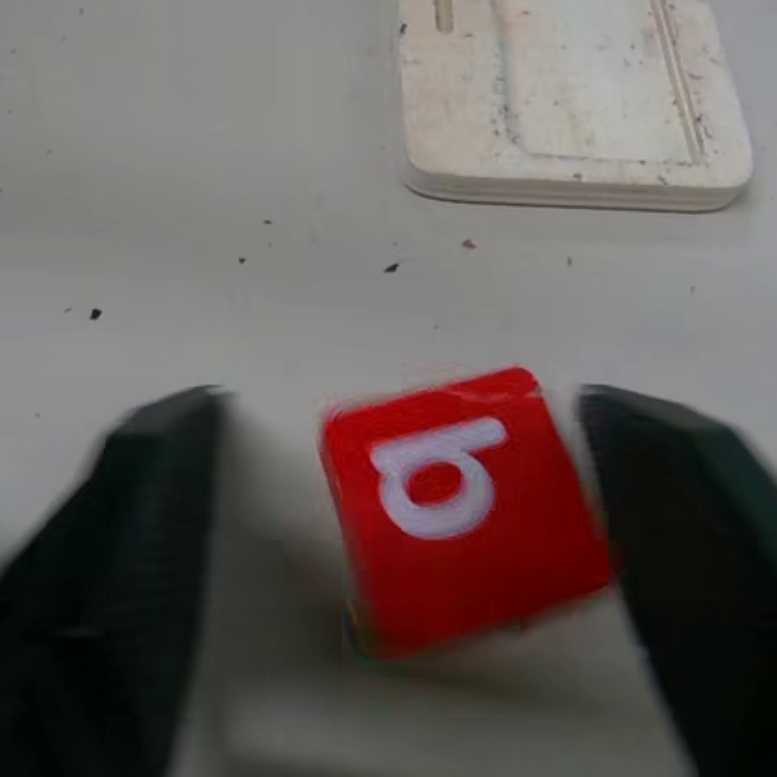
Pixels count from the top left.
Query: How wide is the red letter block at (x=463, y=513), so I know how far to open the claw? Use cm. Leave out the unit.
Result: 3.2
Query: camera to the red letter block at (x=463, y=513) distance pls
Use cm. Leave out the unit.
Result: 9.3
